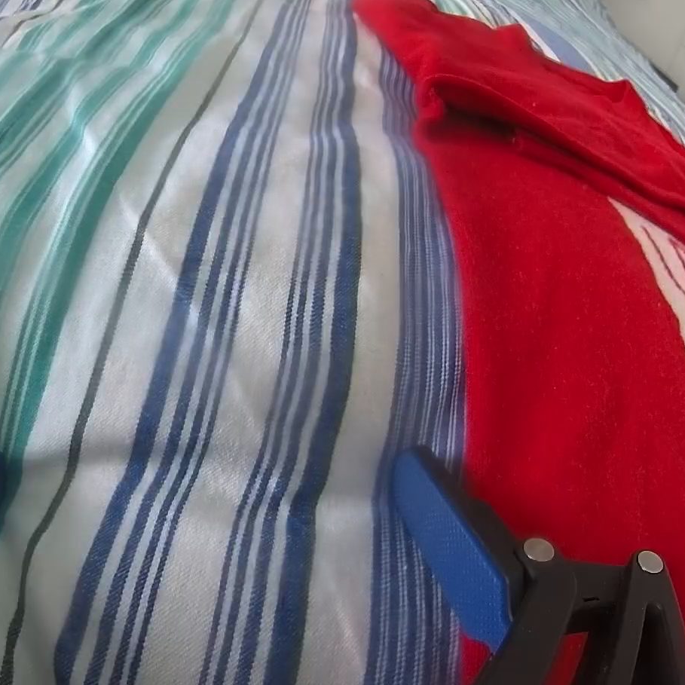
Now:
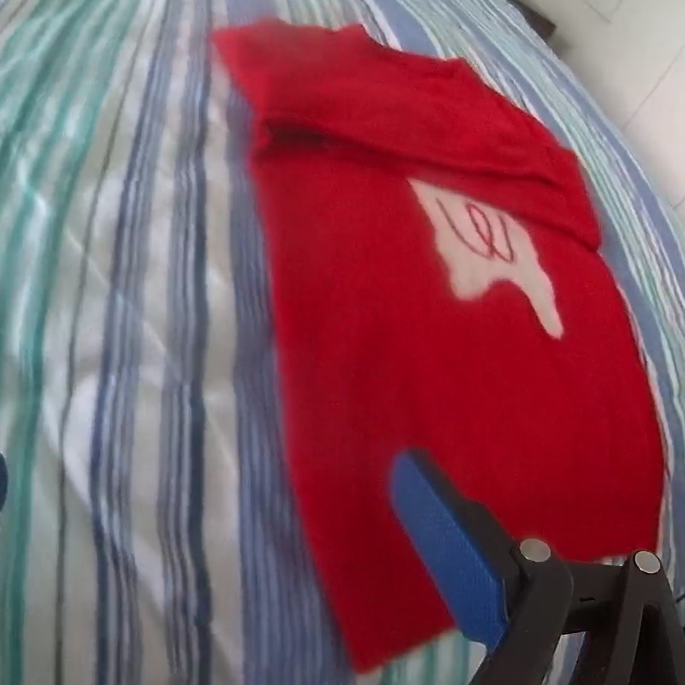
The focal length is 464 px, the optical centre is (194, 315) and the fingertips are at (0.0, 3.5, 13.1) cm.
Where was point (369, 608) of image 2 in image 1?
out of view
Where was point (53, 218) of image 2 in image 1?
[102, 165]
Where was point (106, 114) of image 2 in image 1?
[213, 52]
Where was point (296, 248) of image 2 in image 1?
[495, 246]
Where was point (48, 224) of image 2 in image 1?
[93, 171]
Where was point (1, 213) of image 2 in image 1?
[24, 150]
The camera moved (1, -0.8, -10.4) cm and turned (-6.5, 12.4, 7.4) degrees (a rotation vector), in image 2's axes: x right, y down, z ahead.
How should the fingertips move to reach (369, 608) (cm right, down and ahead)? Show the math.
Same point in image 1: out of view, so can't triangulate
Depth by eye ≈ 15.3 cm
Right of the camera ≈ 7.2 cm
Down from the camera ≈ 12.0 cm
Offset = (right, down, depth) - fingertips = (7.2, 12.0, 15.3) - (0.0, 3.5, 13.1) = (7.2, 8.5, 2.2) cm
Between the fingers? no
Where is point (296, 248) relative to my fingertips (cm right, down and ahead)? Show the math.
Same point in image 1: (495, 246)
Lens distortion: too large to triangulate
Depth by eye ≈ 23.9 cm
Right of the camera ≈ 5.4 cm
Down from the camera ≈ -3.6 cm
Offset = (right, down, depth) - fingertips = (5.4, -3.6, 23.9) - (0.0, 3.5, 13.1) = (5.4, -7.1, 10.8) cm
Between the fingers? no
